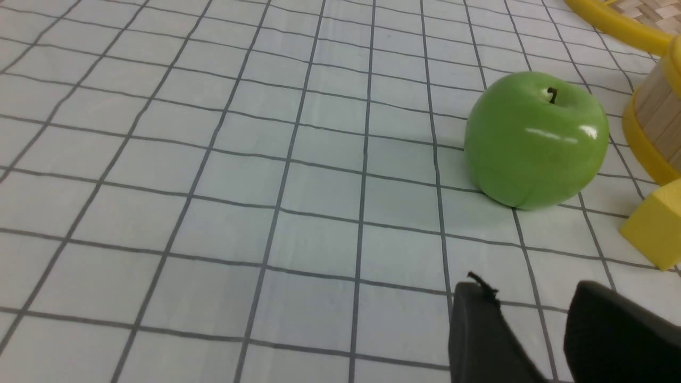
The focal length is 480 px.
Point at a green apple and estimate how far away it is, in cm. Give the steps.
Location: (535, 144)
Opposite edges: (470, 115), (598, 170)
Size in pixels = sqrt((598 - 470)**2 + (170 - 115)**2) = 139 px
True size ~ 7.7 cm
Depth = focal length * true size / size in pixels = 480 * 7.7 / 139 = 26.6 cm
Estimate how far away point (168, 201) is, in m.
0.262
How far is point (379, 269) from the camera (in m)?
0.251
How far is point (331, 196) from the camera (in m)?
0.284
